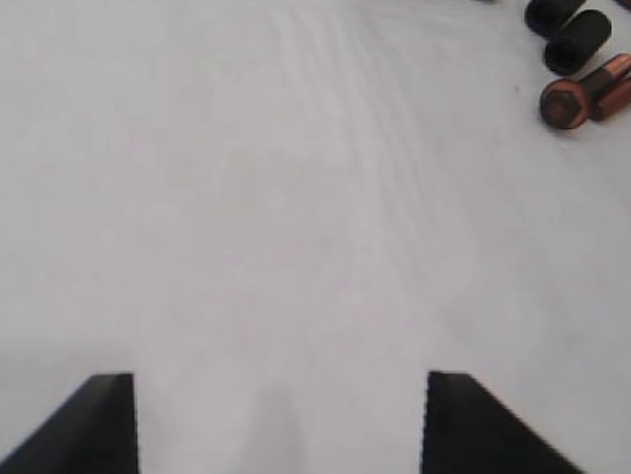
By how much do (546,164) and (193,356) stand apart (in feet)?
0.556

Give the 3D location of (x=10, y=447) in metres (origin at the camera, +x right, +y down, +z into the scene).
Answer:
(-0.070, 0.049, 0.183)

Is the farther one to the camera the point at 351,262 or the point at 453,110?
the point at 453,110

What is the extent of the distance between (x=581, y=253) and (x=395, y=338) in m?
0.092

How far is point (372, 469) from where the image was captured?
0.702ft

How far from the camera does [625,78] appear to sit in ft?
1.185

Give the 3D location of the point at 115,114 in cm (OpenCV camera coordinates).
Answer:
(-6.3, -3.9, 24.9)

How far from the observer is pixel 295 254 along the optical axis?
0.244 metres

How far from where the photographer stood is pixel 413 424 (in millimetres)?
227

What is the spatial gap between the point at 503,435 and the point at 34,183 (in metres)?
0.168

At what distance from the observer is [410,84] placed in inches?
12.24

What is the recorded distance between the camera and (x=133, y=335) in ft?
0.688

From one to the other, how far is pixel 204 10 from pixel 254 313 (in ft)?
0.412

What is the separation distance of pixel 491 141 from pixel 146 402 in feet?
0.569

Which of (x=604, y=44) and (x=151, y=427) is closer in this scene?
(x=151, y=427)

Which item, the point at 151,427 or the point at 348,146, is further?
the point at 348,146

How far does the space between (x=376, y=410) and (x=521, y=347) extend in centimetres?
6.0

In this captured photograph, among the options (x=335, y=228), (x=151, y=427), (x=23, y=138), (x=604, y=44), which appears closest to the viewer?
(x=151, y=427)

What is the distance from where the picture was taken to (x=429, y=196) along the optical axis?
0.280 metres

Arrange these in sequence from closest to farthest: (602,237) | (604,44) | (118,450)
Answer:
(118,450) < (602,237) < (604,44)

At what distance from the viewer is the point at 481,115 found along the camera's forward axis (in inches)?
12.47

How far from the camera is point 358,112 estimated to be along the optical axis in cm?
29.1

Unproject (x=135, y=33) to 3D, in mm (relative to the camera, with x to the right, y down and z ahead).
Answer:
(-62, -71, 272)
